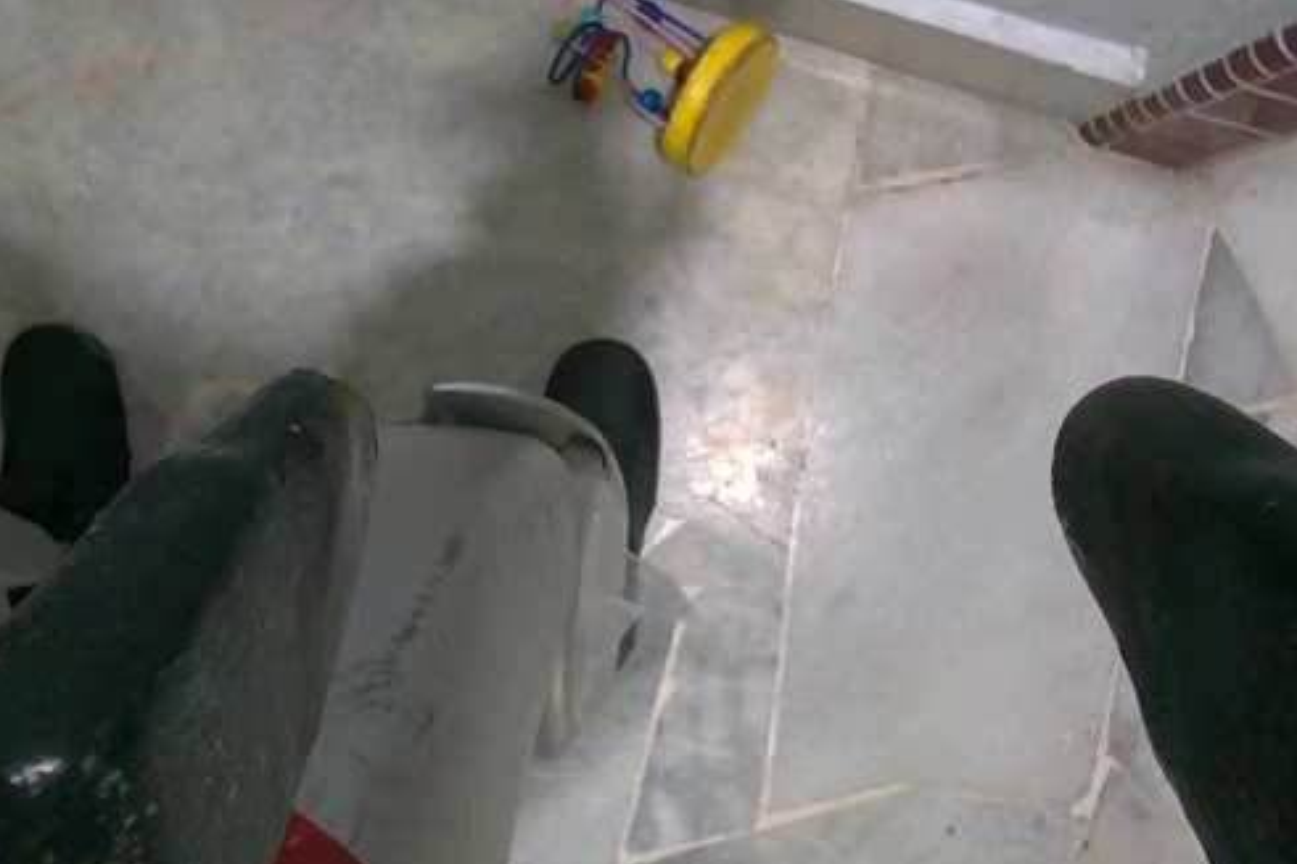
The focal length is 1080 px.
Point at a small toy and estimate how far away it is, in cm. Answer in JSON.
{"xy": [714, 85], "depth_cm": 53.7}
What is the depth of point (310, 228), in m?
0.636
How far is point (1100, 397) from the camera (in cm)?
9.8
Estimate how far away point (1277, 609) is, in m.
0.069
